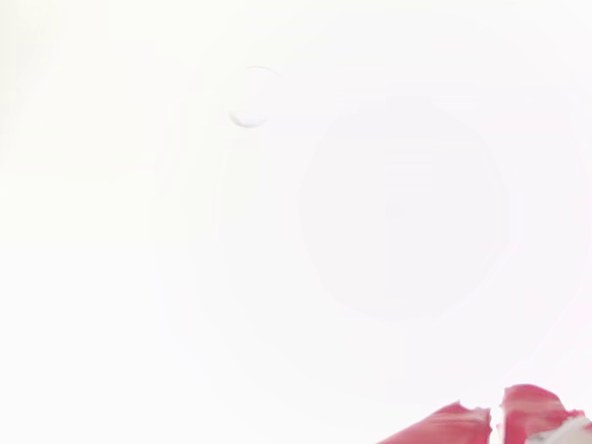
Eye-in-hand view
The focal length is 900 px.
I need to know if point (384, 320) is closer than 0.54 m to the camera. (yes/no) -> Yes
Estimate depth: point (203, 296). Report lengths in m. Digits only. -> 0.284
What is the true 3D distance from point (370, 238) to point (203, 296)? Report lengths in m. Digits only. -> 0.057
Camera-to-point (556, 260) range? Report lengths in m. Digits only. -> 0.262
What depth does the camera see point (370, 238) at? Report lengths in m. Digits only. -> 0.274
